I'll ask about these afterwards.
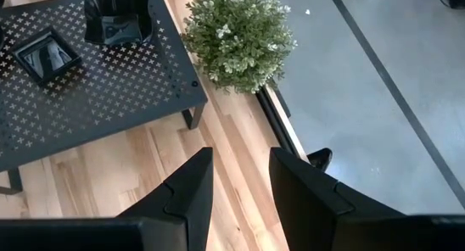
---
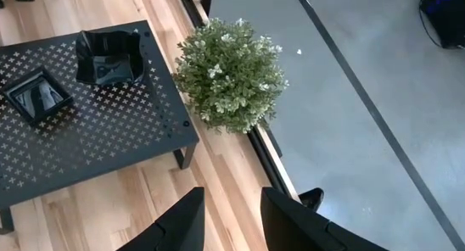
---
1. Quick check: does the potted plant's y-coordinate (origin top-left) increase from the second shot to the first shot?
no
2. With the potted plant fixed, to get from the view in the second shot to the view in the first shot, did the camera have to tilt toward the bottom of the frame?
yes
